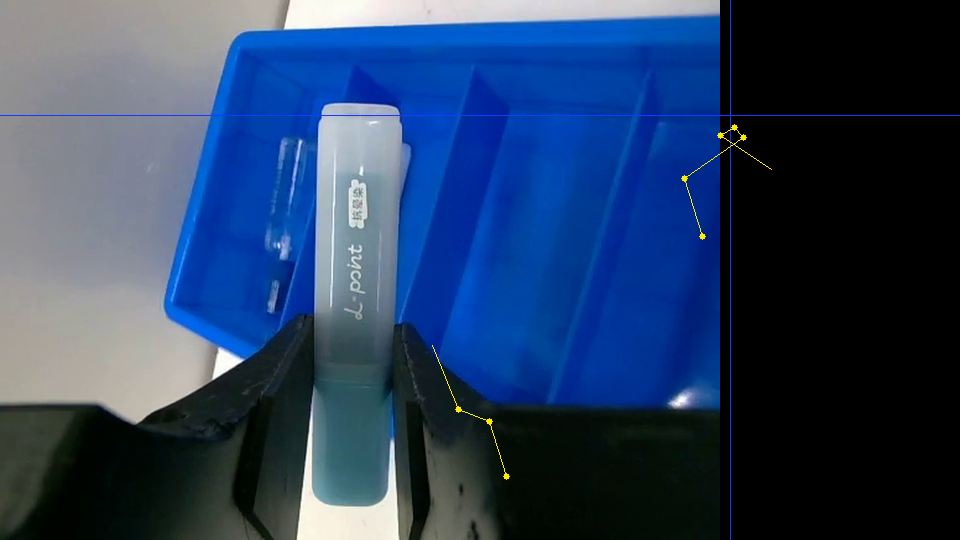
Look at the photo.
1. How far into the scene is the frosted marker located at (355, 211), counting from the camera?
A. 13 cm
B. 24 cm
A. 13 cm
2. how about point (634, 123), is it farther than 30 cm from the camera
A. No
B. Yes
A. No
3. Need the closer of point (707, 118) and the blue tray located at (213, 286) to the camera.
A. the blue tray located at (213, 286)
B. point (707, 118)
B. point (707, 118)
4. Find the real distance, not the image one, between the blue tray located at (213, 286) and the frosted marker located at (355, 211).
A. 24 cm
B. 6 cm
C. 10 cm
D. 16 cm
A. 24 cm
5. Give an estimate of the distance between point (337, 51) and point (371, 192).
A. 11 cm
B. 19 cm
B. 19 cm
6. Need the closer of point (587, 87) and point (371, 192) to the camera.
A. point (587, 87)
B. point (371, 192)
B. point (371, 192)
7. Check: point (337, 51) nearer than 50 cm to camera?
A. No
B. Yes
B. Yes
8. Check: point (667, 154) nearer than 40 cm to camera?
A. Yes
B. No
A. Yes
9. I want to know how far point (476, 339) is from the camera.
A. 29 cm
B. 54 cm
A. 29 cm
